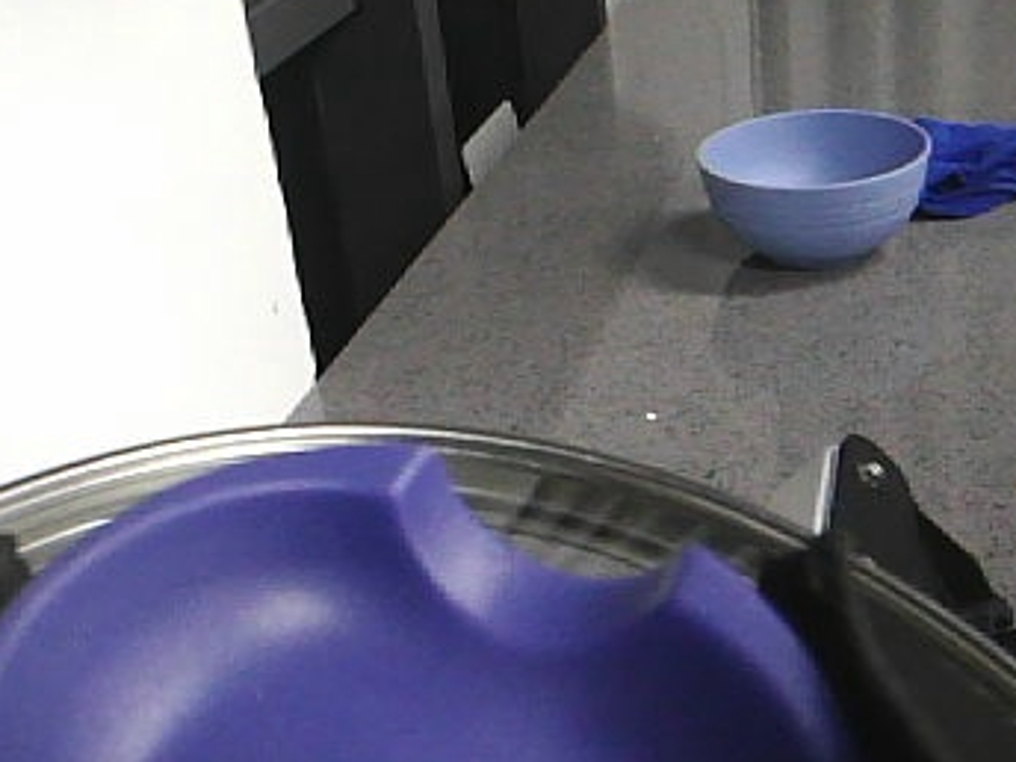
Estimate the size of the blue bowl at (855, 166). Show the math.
Actual size ≈ 13.1 cm
Edges: (707, 189), (922, 189)
Apparent size = 922 - 707 = 215 px
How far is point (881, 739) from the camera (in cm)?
8.5
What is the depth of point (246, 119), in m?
0.823
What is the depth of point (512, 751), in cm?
9.0
